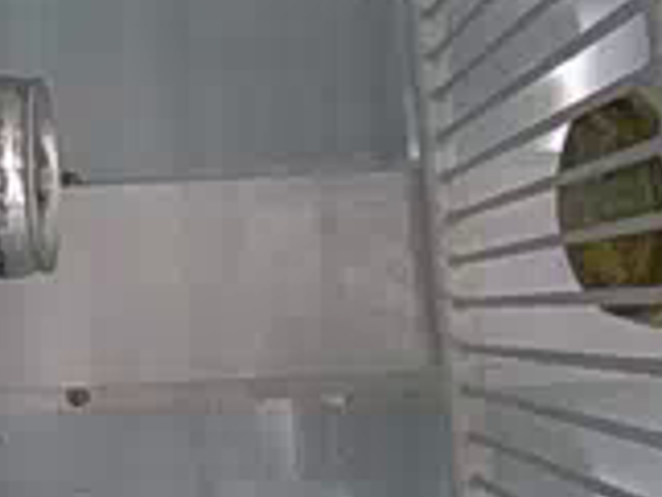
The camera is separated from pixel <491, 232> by 35.2 cm.
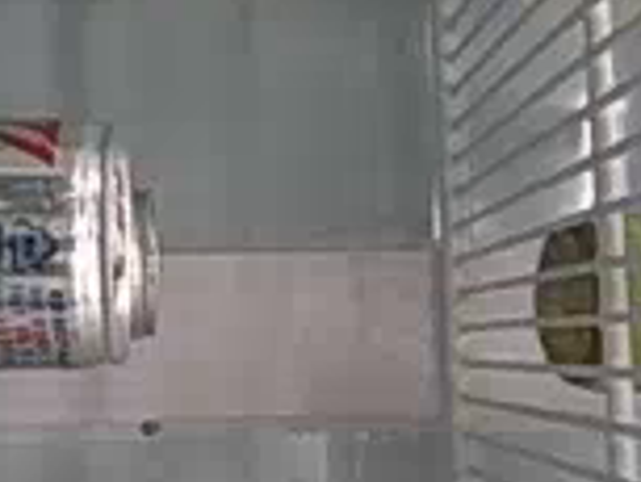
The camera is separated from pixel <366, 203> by 47.4 cm.
